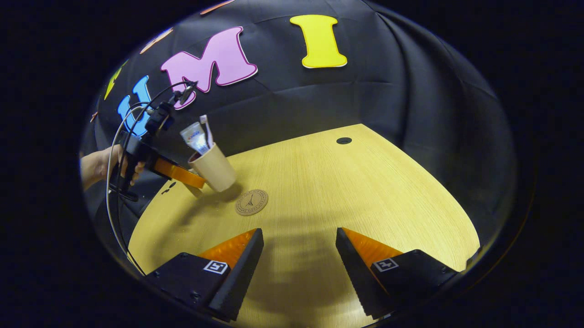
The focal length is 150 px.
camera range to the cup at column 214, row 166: 26.2 cm.
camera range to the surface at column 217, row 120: 49.1 cm.
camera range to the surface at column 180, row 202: 41.5 cm.
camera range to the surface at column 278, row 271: 17.4 cm.
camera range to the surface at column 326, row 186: 31.5 cm.
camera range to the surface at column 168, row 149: 54.0 cm.
